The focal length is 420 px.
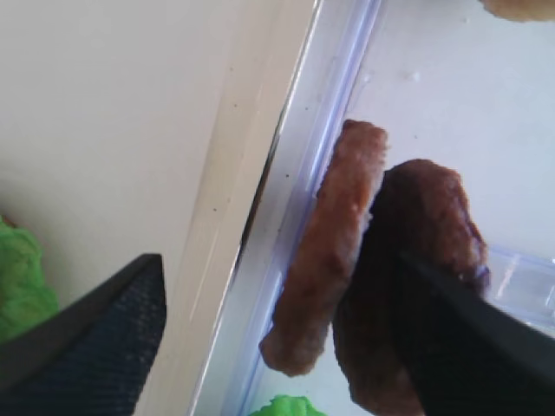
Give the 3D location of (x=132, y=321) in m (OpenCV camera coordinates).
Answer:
(-0.034, 0.029, 0.098)

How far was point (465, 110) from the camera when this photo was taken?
205mm

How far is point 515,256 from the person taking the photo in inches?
8.71

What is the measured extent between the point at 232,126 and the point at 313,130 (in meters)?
0.038

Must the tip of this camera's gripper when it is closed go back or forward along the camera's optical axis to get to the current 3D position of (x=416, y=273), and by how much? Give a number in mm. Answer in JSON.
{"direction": "back", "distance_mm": 18}

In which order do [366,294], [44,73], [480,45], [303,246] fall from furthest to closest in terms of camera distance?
[480,45], [44,73], [366,294], [303,246]

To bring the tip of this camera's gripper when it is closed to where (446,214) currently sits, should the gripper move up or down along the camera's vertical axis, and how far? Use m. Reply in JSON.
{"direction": "up", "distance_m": 0.019}

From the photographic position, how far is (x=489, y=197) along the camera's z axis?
21.4 centimetres

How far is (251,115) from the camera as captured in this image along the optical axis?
19.1 centimetres

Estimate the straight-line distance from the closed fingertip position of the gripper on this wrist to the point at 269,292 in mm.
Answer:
90

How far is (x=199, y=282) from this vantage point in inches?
7.93

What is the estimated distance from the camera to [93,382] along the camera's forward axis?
7.9 centimetres

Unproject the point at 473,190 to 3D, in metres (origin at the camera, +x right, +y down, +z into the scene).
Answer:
(0.096, -0.002, 0.212)

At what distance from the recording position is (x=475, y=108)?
205 millimetres

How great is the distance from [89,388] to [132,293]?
0.077 ft

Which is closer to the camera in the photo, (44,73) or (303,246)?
(303,246)

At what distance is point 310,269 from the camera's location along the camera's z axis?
11.2cm

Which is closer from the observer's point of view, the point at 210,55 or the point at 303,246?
the point at 303,246

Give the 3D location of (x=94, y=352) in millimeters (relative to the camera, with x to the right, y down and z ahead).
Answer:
(-34, 30, 80)

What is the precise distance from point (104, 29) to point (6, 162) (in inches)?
2.75

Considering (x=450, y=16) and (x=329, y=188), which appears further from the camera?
(x=450, y=16)

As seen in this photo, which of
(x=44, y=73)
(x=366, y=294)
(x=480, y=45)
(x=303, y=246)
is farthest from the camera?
(x=480, y=45)

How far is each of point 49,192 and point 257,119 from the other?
0.096m

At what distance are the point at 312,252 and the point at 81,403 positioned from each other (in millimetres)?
61

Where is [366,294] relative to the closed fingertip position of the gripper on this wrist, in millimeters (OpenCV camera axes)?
(32, 11, 30)

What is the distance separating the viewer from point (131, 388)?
99mm

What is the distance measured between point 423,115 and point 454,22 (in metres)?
0.044
